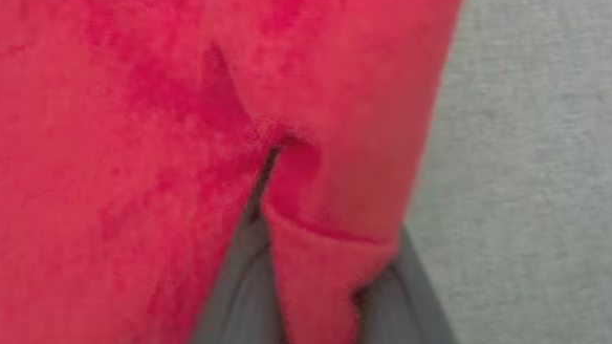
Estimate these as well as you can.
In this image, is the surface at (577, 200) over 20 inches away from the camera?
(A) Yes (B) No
B
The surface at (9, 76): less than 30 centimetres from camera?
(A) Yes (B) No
A
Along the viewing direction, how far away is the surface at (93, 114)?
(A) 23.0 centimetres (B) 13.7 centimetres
B
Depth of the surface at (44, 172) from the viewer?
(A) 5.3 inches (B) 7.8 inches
A
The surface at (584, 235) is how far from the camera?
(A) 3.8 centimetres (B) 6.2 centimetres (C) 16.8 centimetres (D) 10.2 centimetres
C
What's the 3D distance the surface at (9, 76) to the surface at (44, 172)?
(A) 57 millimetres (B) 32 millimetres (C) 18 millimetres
B
